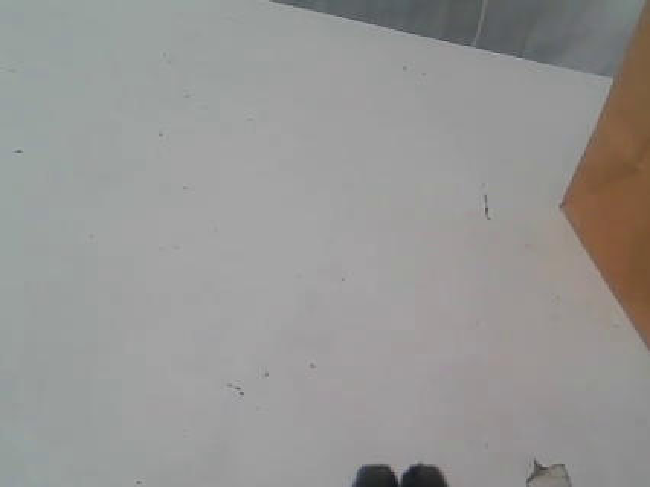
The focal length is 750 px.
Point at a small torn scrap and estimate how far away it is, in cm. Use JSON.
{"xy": [548, 480], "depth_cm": 31.9}
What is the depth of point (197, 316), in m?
0.346
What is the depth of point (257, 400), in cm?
31.6
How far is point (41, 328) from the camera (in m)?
0.320
